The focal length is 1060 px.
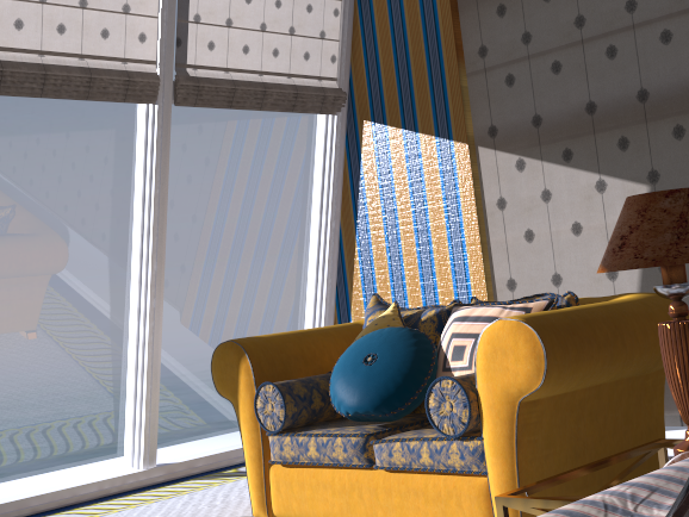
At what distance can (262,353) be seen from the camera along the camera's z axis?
4616 millimetres

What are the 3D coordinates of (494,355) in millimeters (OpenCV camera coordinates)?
(503, 326, 3569)

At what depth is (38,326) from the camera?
2789cm

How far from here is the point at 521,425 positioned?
3.55 metres

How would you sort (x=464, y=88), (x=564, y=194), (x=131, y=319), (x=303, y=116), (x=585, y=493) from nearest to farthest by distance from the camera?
(x=564, y=194)
(x=464, y=88)
(x=585, y=493)
(x=131, y=319)
(x=303, y=116)

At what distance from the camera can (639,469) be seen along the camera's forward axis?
8475mm

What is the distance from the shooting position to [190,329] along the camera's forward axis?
30.4m

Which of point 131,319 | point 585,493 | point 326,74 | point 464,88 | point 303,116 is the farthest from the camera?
point 303,116

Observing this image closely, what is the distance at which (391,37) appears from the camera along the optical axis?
21.8 ft

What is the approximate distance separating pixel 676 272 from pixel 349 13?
4.16m

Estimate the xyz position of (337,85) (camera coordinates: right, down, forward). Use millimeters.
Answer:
(-44, -1131, 6880)

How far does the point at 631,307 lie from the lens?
391 centimetres

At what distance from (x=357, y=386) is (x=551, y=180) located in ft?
7.54

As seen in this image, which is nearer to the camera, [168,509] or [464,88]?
[168,509]

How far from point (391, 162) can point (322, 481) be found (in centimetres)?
290

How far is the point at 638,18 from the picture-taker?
5.50 meters

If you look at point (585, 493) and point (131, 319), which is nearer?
point (585, 493)

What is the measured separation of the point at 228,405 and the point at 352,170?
24.9m

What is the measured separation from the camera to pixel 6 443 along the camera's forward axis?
1079 inches

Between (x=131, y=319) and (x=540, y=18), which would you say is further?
(x=131, y=319)

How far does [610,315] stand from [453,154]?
272cm

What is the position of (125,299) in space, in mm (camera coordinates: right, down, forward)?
(-6109, 1147, 29445)

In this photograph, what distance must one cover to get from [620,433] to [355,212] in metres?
3.29
